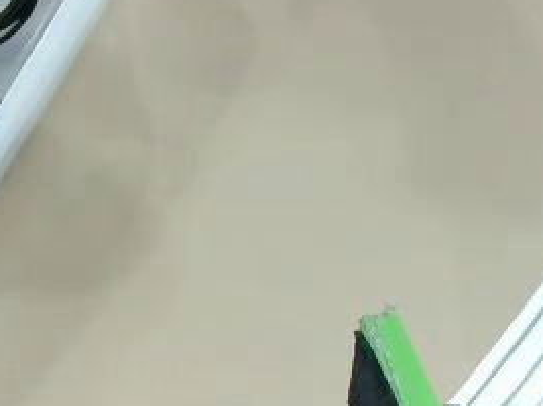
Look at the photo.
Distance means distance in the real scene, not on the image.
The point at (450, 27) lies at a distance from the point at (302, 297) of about 8 inches.
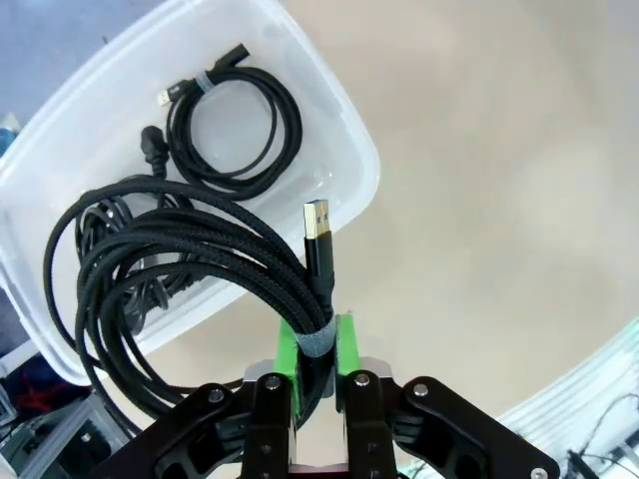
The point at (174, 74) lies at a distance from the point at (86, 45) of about 53 inches.
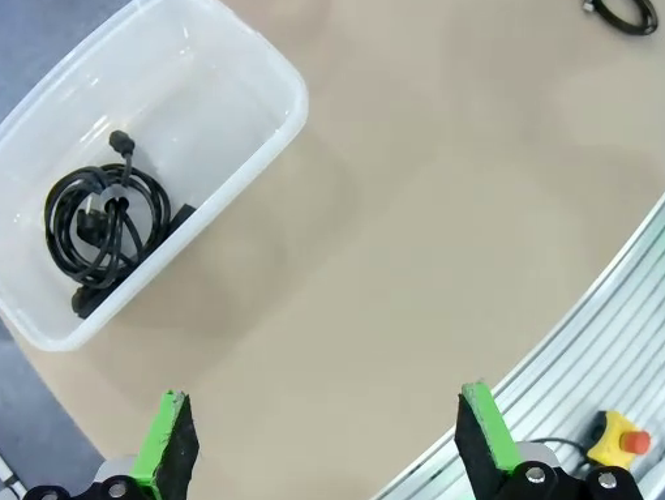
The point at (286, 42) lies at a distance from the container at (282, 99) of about 5 inches.
